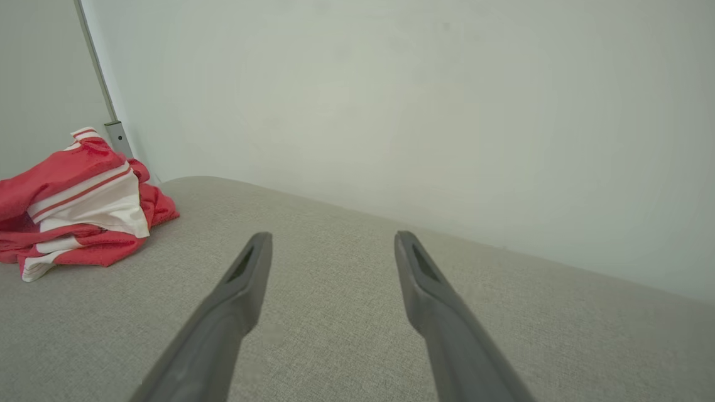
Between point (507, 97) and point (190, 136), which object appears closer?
point (507, 97)

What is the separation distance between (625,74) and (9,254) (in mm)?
727

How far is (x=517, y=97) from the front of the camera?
1.405 feet

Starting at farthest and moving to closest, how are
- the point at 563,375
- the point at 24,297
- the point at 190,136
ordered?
1. the point at 190,136
2. the point at 24,297
3. the point at 563,375

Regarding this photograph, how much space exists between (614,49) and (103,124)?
1089 mm

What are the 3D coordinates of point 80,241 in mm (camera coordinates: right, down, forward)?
(-284, 41, 294)

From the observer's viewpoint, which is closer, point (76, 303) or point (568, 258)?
point (76, 303)

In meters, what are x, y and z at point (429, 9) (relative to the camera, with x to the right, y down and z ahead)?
(0.098, -0.264, 0.431)

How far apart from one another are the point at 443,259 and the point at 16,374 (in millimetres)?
373

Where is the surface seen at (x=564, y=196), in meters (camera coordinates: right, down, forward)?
(0.296, -0.006, 0.454)

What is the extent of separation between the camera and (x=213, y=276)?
0.28 m

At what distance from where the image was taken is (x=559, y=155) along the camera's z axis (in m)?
0.43

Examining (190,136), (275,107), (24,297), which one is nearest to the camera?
(24,297)

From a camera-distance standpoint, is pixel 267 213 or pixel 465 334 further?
pixel 267 213

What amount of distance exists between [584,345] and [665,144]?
1.008 feet

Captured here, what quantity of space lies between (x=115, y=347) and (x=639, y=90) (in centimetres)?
59.1

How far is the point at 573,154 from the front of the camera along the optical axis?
428 mm

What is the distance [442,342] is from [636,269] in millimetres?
542

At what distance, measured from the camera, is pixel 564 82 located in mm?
399

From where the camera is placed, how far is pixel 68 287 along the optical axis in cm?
27.5

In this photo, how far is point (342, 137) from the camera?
57.4cm

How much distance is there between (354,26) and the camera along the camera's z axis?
48.3 cm

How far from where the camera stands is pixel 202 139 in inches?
29.52
